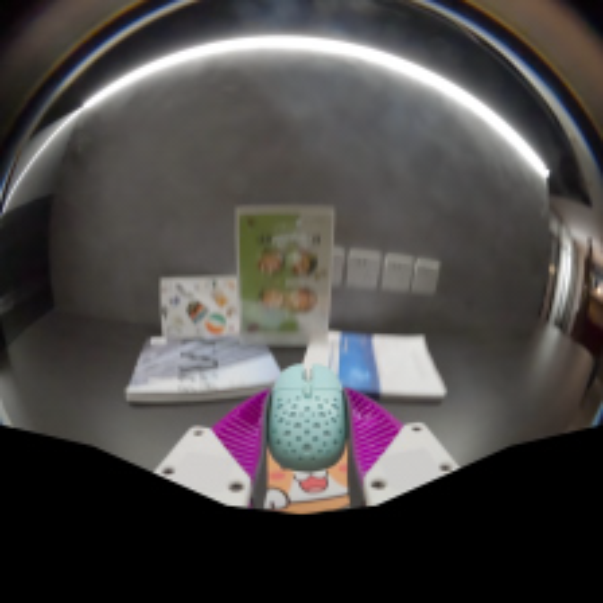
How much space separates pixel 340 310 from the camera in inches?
25.16

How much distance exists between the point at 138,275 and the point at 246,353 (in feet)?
1.320

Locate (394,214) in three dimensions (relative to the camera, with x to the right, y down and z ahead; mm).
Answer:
(249, -234, 571)

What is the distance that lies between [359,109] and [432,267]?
1.672 feet

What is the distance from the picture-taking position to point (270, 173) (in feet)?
1.700

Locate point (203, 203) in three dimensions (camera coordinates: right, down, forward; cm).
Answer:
(-25.0, -24.7, 52.4)

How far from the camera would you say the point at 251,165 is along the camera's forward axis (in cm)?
50.7

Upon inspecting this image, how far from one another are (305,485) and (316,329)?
1.237 ft

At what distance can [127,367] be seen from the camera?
38.7cm

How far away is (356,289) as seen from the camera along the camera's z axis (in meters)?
0.624

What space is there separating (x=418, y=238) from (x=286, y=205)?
375 mm

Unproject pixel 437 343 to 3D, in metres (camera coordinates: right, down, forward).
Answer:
(0.411, 0.129, 0.623)

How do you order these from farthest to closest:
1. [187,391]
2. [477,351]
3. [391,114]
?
[477,351], [391,114], [187,391]

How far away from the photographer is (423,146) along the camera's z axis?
0.512m

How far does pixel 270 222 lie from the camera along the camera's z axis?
0.481 metres

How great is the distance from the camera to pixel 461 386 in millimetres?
413

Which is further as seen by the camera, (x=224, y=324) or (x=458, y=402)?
(x=224, y=324)

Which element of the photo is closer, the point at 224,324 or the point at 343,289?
the point at 224,324

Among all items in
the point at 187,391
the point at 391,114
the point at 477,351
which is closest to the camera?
the point at 187,391

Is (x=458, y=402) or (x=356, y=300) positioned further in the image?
(x=356, y=300)

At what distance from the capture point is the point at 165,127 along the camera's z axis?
1.434ft

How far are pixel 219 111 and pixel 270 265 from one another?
463mm

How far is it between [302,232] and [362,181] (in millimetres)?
228
